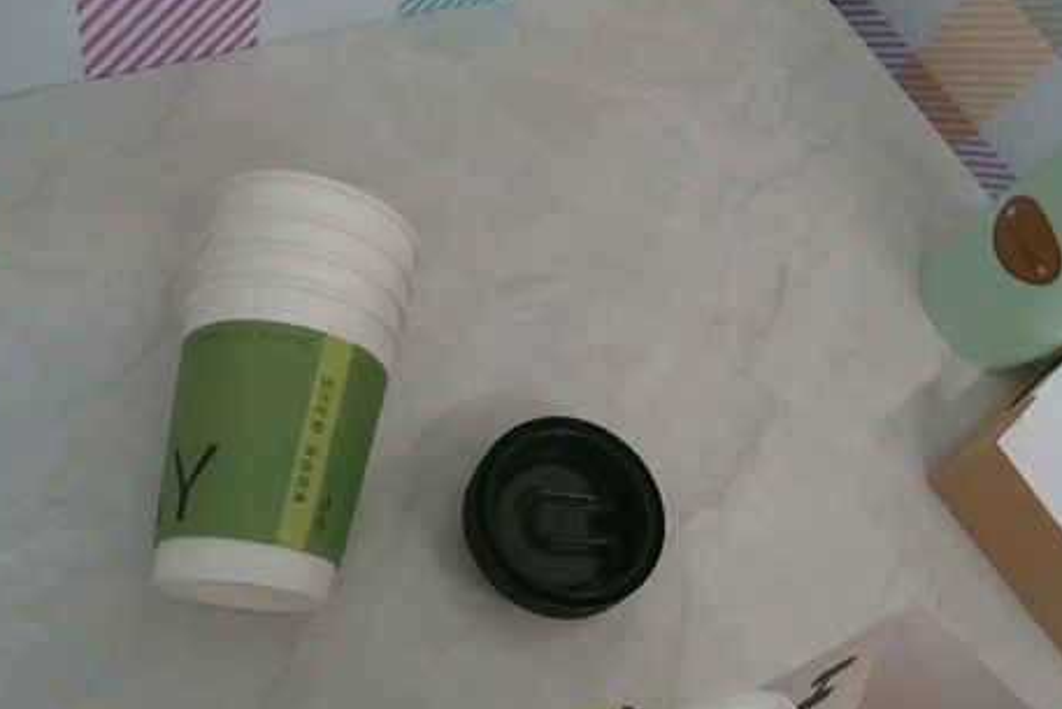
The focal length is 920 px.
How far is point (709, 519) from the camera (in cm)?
47.5
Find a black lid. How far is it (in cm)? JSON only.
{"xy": [563, 510], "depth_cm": 41.8}
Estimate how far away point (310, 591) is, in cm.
33.0
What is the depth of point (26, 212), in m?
0.394
